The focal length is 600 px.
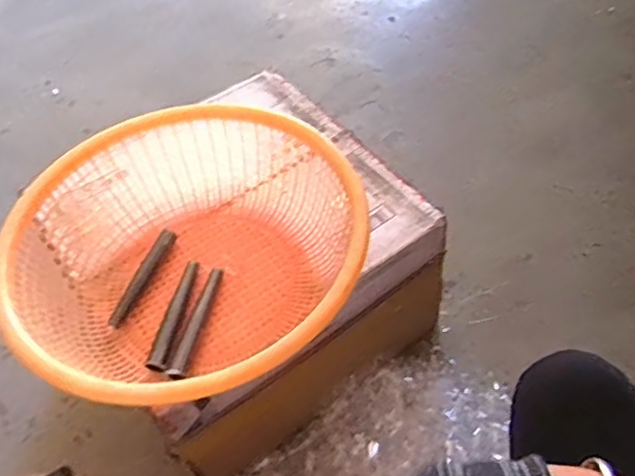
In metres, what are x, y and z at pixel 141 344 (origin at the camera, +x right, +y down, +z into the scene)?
(-0.210, 0.128, 0.729)

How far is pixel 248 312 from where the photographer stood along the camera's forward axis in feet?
2.443

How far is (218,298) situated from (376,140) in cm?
72.3

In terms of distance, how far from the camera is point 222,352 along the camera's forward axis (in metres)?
0.708

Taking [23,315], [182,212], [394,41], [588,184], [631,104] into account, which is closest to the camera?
[23,315]

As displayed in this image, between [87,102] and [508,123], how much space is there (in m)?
0.983

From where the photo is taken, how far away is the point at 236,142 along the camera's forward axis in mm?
825

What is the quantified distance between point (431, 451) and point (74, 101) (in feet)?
3.842

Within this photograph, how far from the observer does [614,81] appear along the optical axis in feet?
4.388

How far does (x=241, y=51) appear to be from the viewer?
5.325 feet

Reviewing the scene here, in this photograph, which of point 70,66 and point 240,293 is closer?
point 240,293

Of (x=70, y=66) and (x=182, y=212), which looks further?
(x=70, y=66)

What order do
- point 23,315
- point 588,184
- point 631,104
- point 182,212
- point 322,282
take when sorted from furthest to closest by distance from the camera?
1. point 631,104
2. point 588,184
3. point 182,212
4. point 322,282
5. point 23,315

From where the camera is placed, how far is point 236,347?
2.336 ft

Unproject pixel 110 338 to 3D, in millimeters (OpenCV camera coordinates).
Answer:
(-248, 120, 731)

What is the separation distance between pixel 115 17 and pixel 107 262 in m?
1.101

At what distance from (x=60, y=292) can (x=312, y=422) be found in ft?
1.321

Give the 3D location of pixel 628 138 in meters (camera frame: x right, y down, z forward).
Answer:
(0.675, -0.216, 1.264)

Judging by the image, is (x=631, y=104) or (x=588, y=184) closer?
(x=588, y=184)

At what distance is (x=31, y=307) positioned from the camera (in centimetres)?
67.1

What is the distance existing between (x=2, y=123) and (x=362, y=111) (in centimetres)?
84.8

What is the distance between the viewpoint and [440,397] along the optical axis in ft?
2.893

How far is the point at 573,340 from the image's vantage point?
3.249ft
